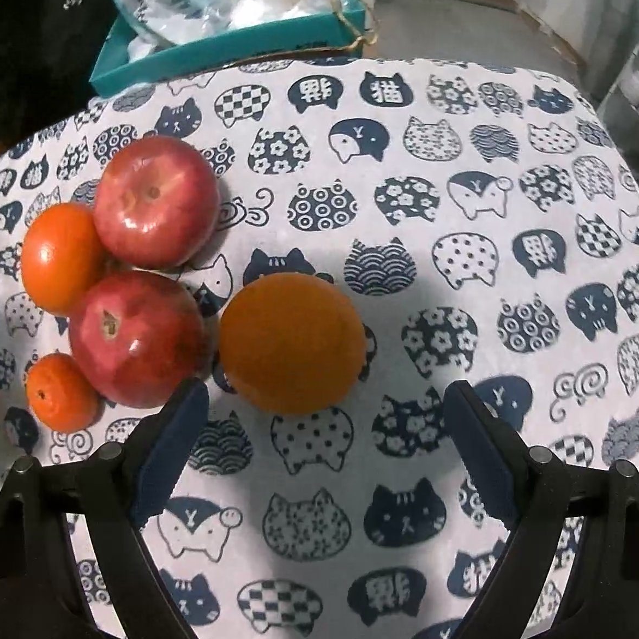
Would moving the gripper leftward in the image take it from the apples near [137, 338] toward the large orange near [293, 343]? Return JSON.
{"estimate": "no"}
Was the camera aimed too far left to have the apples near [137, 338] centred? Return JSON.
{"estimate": "no"}
